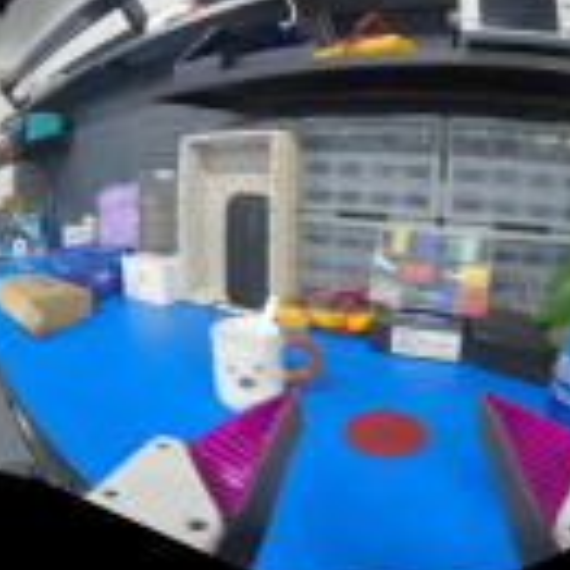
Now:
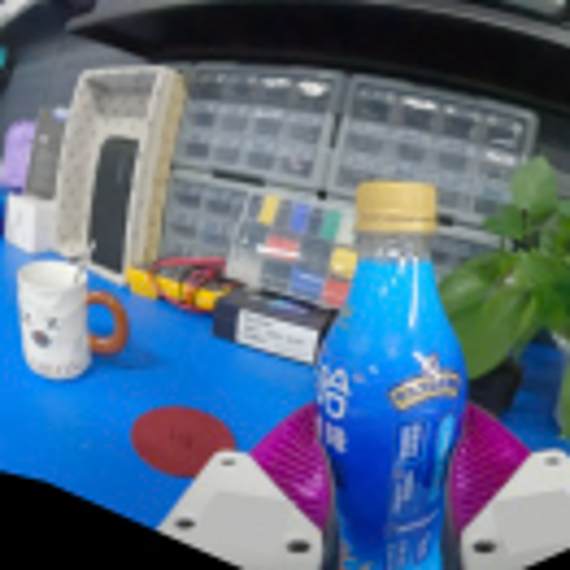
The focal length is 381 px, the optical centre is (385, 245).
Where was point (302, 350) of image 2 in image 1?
[447, 352]
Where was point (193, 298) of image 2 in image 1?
[345, 323]
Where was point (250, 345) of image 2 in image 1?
[403, 354]
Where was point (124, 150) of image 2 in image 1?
[253, 205]
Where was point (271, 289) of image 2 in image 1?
[412, 306]
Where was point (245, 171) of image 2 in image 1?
[368, 210]
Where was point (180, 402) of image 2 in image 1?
[370, 407]
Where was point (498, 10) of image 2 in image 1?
[564, 57]
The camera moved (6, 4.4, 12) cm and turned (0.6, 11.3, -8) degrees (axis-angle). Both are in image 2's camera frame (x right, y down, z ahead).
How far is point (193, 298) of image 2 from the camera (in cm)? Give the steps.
Same point in image 1: (345, 323)
Lens distortion: too large to triangulate
Depth ≈ 47.4 cm
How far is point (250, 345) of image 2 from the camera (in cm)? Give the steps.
Same point in image 1: (403, 354)
Lens distortion: too large to triangulate
Depth ≈ 43.7 cm
